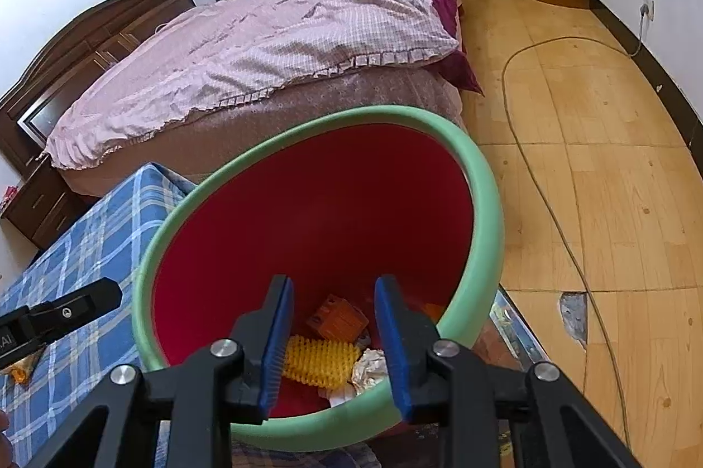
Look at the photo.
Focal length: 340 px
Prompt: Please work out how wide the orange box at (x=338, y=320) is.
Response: 2.2 inches

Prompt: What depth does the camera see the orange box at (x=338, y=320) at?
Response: 14.5 inches

